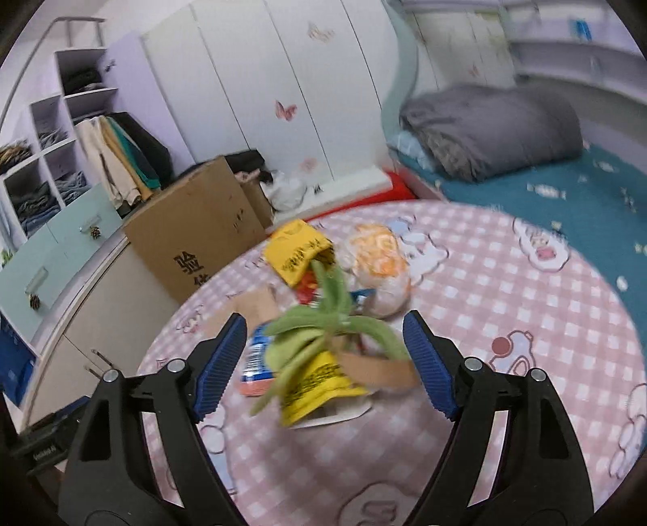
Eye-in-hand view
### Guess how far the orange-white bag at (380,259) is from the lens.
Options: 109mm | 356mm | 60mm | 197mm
197mm

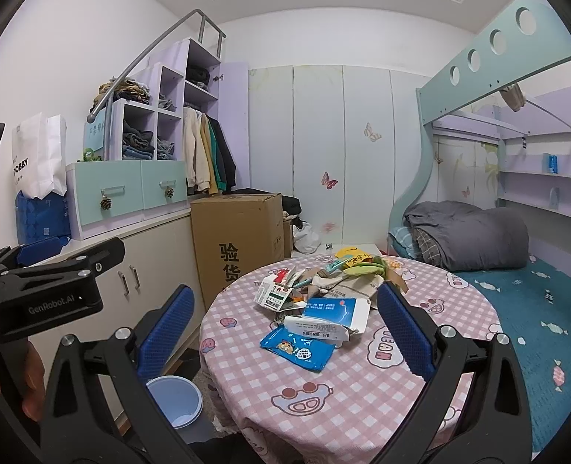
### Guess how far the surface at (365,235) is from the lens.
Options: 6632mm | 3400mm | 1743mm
1743mm

